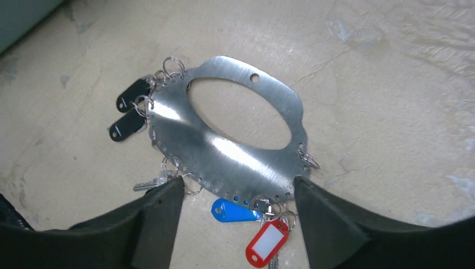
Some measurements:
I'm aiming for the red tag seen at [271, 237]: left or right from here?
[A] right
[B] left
A
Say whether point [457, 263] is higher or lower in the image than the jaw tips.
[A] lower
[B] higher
A
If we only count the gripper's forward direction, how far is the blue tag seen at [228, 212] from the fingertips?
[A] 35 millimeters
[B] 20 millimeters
B
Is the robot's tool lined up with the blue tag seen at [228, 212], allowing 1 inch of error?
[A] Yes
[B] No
B
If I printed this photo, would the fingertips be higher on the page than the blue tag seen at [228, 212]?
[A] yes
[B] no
A
